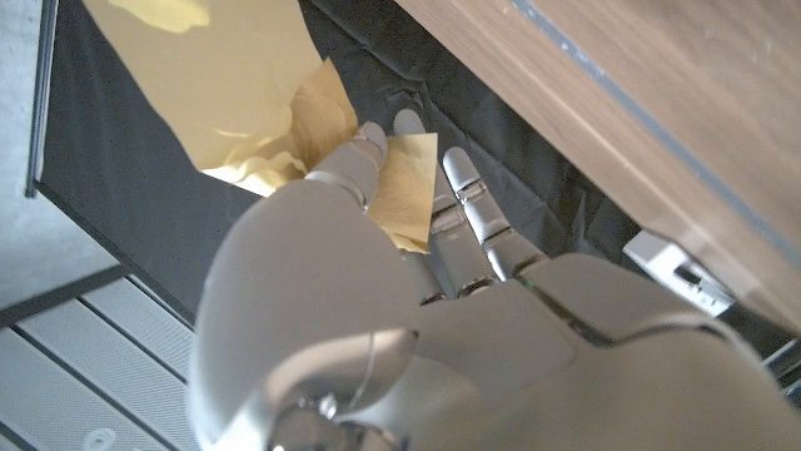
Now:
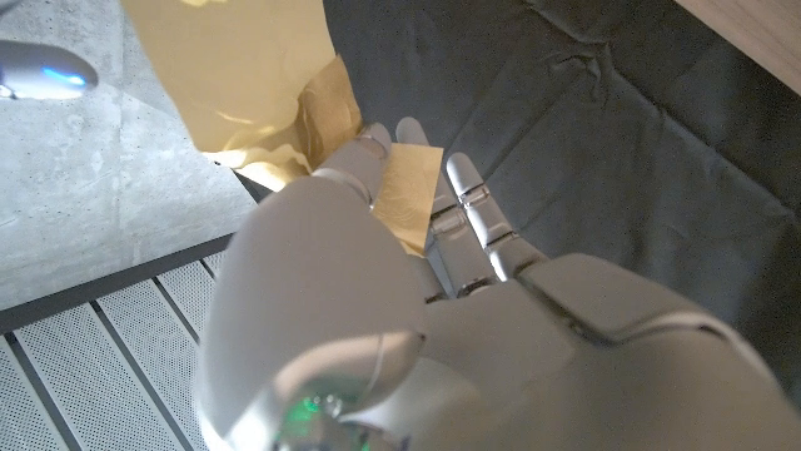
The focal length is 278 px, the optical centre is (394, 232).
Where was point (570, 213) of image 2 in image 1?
hidden
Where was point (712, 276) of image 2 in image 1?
hidden
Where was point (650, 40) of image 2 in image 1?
[451, 82]
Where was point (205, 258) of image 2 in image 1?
[19, 319]
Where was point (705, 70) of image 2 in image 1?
[487, 107]
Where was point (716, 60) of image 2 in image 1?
[492, 100]
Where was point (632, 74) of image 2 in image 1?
[444, 107]
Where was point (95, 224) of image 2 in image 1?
out of view
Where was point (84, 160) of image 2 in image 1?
out of view
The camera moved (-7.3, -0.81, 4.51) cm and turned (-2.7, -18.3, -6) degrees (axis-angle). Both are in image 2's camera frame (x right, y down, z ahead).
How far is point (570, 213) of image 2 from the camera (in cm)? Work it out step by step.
In image 1: hidden, so can't triangulate
Estimated depth ≈ 47.5 cm
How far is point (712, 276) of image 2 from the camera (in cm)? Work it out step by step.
In image 1: hidden, so can't triangulate
Estimated depth ≈ 41.3 cm
